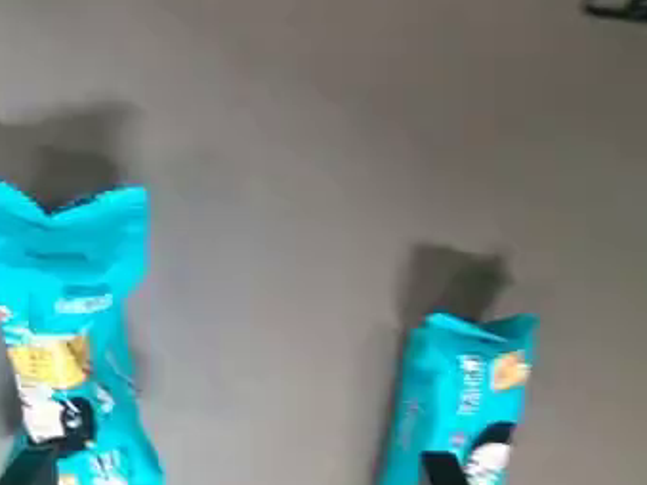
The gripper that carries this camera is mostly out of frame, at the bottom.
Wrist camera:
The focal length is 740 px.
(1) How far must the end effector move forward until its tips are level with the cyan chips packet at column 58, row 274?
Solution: Around 6 cm
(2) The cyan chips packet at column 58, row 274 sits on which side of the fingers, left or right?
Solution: Left
